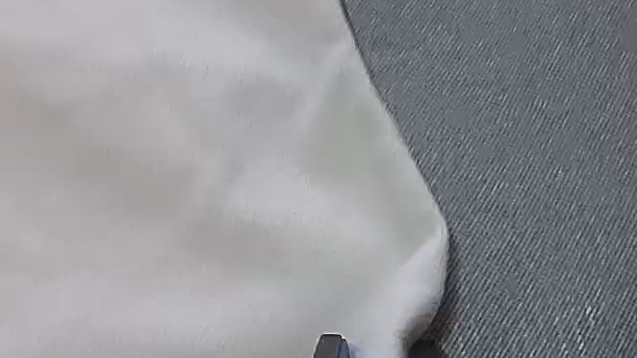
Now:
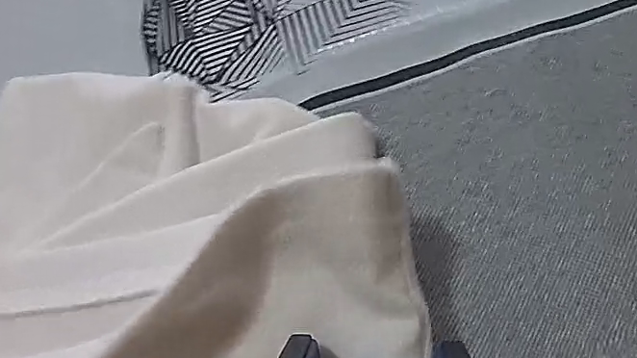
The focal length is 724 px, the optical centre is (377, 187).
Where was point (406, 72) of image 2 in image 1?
out of view
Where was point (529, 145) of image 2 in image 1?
out of view
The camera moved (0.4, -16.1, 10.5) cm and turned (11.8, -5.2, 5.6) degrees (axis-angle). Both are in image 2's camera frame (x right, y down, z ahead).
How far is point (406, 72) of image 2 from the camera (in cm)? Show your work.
In image 1: out of view, so can't triangulate
Depth by eye ≈ 24.5 cm
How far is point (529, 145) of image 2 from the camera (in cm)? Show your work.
In image 1: out of view, so can't triangulate
Depth by eye ≈ 21.8 cm
